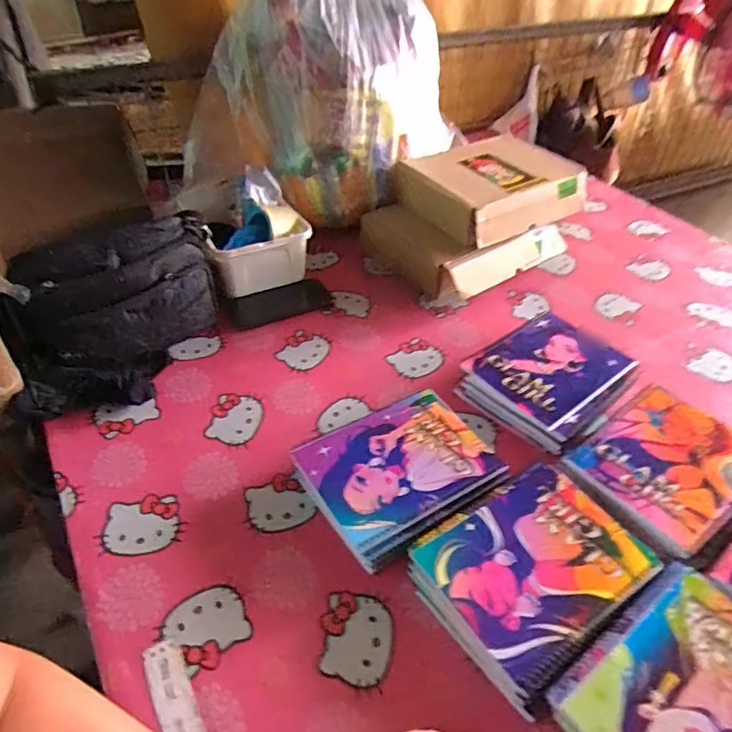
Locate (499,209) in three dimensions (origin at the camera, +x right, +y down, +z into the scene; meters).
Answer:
(0.218, -0.256, 0.909)

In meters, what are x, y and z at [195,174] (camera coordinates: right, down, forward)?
(-0.313, -0.351, 1.019)

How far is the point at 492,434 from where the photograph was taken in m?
0.723

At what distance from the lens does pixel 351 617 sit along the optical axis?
0.542 m

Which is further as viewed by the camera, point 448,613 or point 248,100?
point 248,100

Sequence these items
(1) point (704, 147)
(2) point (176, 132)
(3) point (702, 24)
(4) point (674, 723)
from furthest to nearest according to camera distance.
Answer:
(1) point (704, 147), (3) point (702, 24), (2) point (176, 132), (4) point (674, 723)

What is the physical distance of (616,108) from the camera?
1.654 m

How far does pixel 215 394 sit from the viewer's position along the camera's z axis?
759 mm

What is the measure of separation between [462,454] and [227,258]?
0.467m

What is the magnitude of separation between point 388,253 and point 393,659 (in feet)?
2.270

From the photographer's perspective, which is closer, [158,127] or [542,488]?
[542,488]

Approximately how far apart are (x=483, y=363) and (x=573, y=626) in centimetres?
35.1

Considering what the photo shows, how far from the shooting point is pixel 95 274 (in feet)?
2.359

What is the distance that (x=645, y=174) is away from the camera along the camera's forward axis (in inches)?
80.36

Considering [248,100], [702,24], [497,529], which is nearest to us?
[497,529]

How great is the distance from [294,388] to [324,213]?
16.02 inches

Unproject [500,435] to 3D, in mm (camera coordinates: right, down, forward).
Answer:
(174, 89, 717)

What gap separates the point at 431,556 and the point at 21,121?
41.35 inches

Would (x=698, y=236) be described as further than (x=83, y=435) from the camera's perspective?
Yes

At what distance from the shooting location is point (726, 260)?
3.439ft

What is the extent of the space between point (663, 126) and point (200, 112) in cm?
161.5

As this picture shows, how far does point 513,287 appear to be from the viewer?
0.944 meters

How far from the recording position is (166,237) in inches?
31.09
